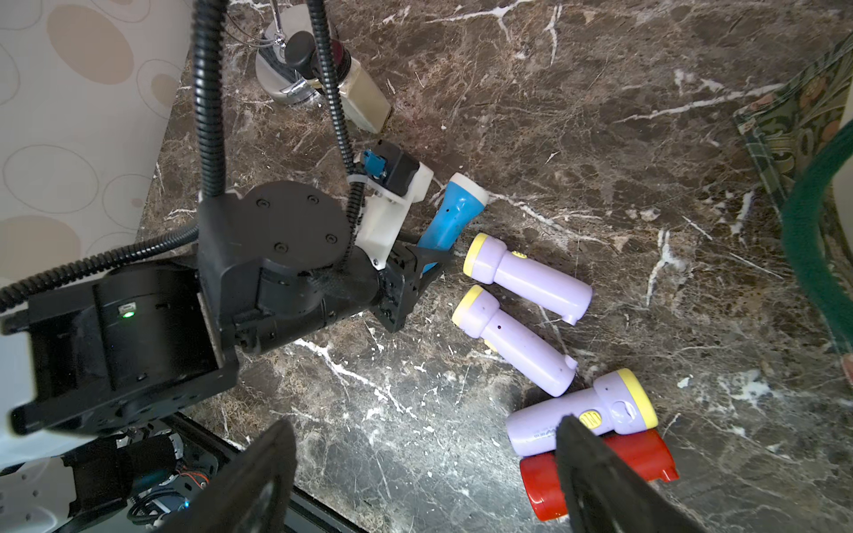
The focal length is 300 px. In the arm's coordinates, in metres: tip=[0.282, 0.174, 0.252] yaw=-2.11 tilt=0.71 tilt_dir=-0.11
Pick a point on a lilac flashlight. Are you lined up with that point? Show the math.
Lilac flashlight: pixel (481, 319)
Going straight down, the gripper lands at: (499, 358)
Gap right in the picture ≈ -0.014 m
Gap up in the picture ≈ 0.036 m
Picture right, in the arm's axes = (cos(yaw), sin(yaw)) = (cos(-2.11), sin(-2.11)) = (-0.513, -0.858)
Picture up, in the arm's axes = (-sin(yaw), cos(yaw)) = (0.858, -0.513)
Move = gap right × picture right + gap up × picture up = -0.014 × (-0.513, -0.858) + 0.036 × (0.858, -0.513) = (0.038, -0.006) m
Goal = tip + move = (0.282, 0.174) + (0.038, -0.006) = (0.320, 0.168) m
Length of the move = √(0.038² + (-0.006)²) = 0.038 m
Lined up (within 0.02 m)? 0.038 ≥ 0.02, so no
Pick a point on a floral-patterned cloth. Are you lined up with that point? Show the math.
Floral-patterned cloth: pixel (777, 137)
Going straight down, the gripper lands at: (499, 358)
Gap right in the picture ≈ 0.244 m
Gap up in the picture ≈ 0.183 m
Picture right, in the arm's axes = (cos(yaw), sin(yaw)) = (cos(-2.11), sin(-2.11)) = (-0.513, -0.858)
Picture up, in the arm's axes = (-sin(yaw), cos(yaw)) = (0.858, -0.513)
Move = gap right × picture right + gap up × picture up = 0.244 × (-0.513, -0.858) + 0.183 × (0.858, -0.513) = (0.032, -0.303) m
Goal = tip + move = (0.282, 0.174) + (0.032, -0.303) = (0.314, -0.129) m
Length of the move = √(0.032² + (-0.303)²) = 0.305 m
Lined up (within 0.02 m)? 0.305 ≥ 0.02, so no
